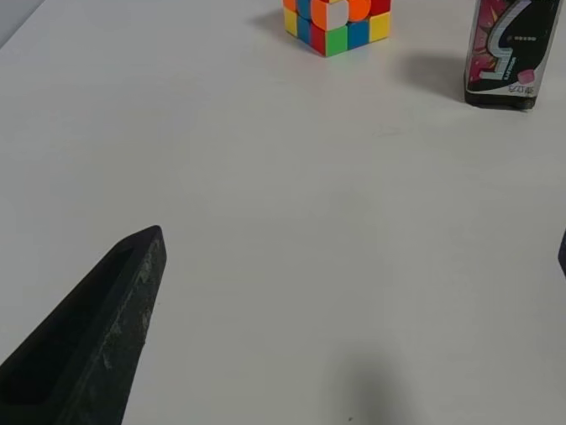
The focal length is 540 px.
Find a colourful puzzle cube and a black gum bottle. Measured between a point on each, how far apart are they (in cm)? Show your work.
Colourful puzzle cube: pixel (337, 0), depth: about 34.2 cm
Black gum bottle: pixel (516, 33), depth: about 28.1 cm
Offset in the image plane: about 10.2 cm
Depth offset = 34.2 - 28.1 = 6.1 cm
Distance = sqrt(offset in the image plane^2 + depth offset^2) = sqrt(10.2^2 + 6.1^2) = 11.9 cm
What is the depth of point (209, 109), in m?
0.325
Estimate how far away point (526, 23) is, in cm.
27.5
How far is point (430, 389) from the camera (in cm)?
19.1
